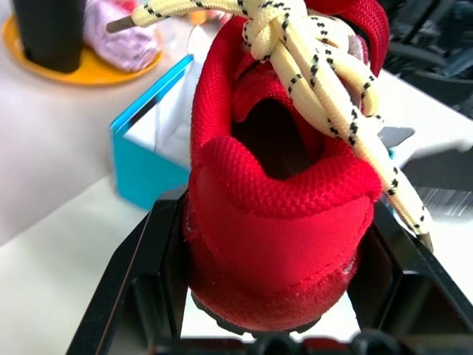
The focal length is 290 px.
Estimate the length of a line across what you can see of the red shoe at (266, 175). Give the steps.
Physical size: about 3.9 cm
Opposite edges: (191, 170), (380, 184)
Size in pixels = sqrt((380 - 191)^2 + (184 - 170)^2) = 190 px
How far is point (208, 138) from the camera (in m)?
0.069
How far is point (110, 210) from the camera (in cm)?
26.5
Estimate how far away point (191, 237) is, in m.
0.069
